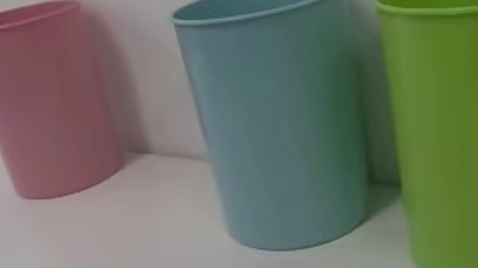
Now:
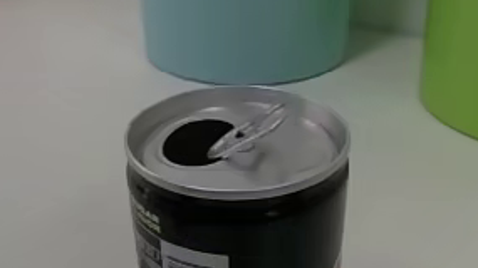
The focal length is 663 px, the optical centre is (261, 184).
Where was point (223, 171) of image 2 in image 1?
out of view
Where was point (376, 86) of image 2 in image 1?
[384, 241]
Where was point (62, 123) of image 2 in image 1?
out of view
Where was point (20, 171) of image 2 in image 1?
out of view
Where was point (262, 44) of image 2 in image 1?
[298, 221]
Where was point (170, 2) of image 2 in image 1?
[234, 199]
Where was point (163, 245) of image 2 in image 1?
out of view
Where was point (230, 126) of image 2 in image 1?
out of view
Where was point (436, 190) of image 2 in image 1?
out of view
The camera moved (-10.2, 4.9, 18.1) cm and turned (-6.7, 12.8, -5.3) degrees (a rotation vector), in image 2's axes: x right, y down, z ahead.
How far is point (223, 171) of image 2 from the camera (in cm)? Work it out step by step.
Match in image 1: out of view, so can't triangulate
Depth by eye ≈ 14.3 cm
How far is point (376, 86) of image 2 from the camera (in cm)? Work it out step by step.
Match in image 1: (384, 241)
Lens distortion: small
Without the rotation = (384, 241) rotated by (6.7, -12.8, 5.3) degrees = (232, 167)
Disparity in x = 232 - 376 = -144 px
Pixels from centre = 232 - 261 = -29 px
Depth = (focal length * move right - pixels from centre * move ahead) / disparity = (663 * (-10.2) - (-29) * 18.1) / (-144) = (-6762.6 - (-524.9)) / (-144) = -6237.7 / (-144) = 43.3 cm
